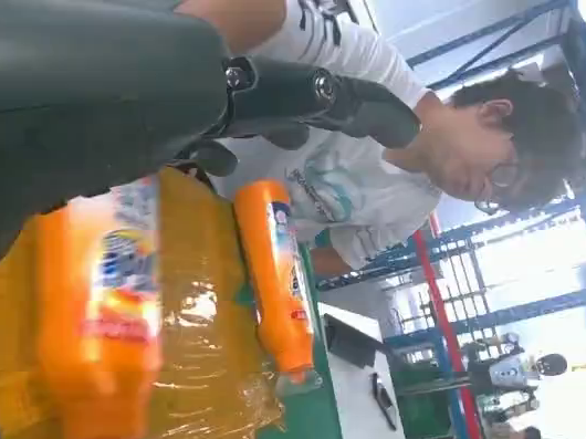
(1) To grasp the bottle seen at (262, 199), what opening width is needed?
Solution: 68 millimetres.
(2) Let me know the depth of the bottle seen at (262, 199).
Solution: 623 millimetres.
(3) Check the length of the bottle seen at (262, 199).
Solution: 276 millimetres.
